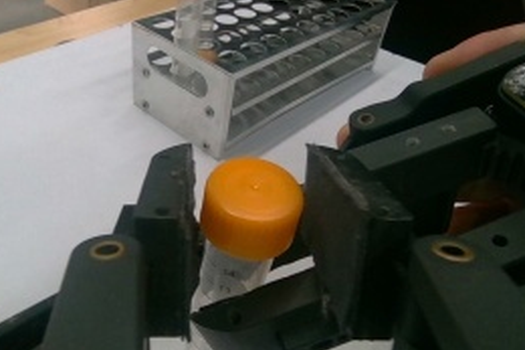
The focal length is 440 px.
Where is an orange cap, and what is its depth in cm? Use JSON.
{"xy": [255, 199], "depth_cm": 9.2}
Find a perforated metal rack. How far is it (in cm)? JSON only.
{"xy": [299, 27], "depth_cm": 34.9}
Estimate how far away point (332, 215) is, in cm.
8.6
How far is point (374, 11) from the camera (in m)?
0.398
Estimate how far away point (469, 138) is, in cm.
11.9
